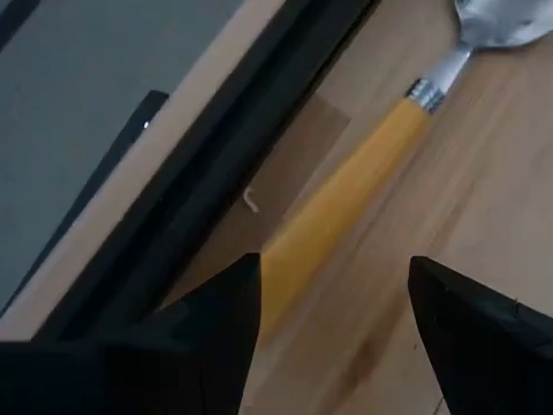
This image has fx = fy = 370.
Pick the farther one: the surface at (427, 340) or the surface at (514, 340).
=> Between the surface at (427, 340) and the surface at (514, 340), the object deeper in the scene is the surface at (427, 340).
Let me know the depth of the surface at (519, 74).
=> In camera coordinates, the surface at (519, 74) has a depth of 10.3 cm.
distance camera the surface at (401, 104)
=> In camera coordinates, the surface at (401, 104) has a depth of 10.4 cm.
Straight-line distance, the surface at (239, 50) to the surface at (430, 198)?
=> Measured in 3D, the distance from the surface at (239, 50) to the surface at (430, 198) is 6.6 cm.
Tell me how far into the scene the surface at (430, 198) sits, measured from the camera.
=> In this image, the depth of the surface at (430, 198) is roughly 10.2 cm.
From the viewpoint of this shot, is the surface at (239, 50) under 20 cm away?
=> yes
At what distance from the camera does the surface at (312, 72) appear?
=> Looking through the camera, the surface at (312, 72) is about 10.4 cm away.
